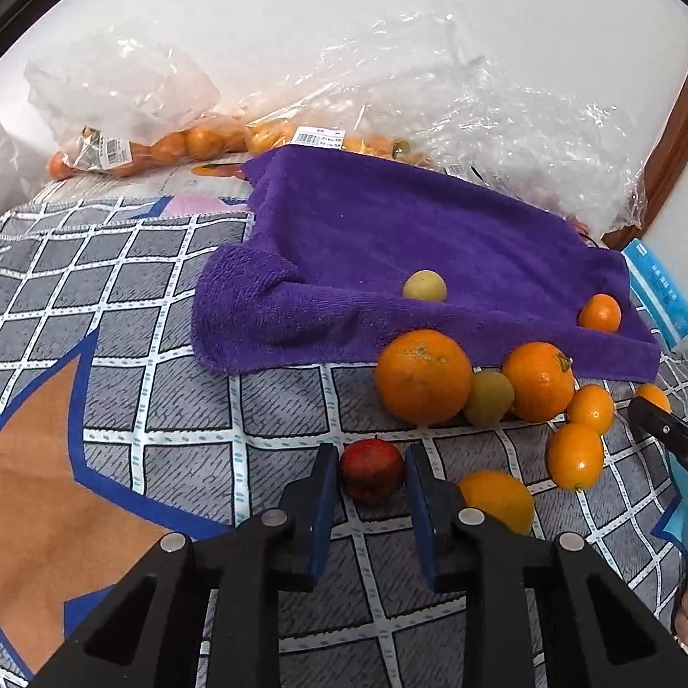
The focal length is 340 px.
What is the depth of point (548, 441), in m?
0.161
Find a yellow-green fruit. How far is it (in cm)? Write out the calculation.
Location: (424, 286)
Edge pixels: (405, 283), (446, 288)
Size in pixels = √((446 - 405)² + (288 - 283)²) = 41 px
Physical size ≈ 2.3 cm
Distance = focal length · physical size / size in pixels = 340 · 2.3 / 41 = 19.1 cm
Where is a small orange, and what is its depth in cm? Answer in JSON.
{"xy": [600, 312], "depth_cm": 21.7}
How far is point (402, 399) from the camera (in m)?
0.133
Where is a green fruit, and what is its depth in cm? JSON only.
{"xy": [489, 398], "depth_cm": 14.6}
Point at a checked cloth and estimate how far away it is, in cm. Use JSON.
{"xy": [130, 294], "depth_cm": 14.4}
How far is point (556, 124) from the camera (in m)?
0.244
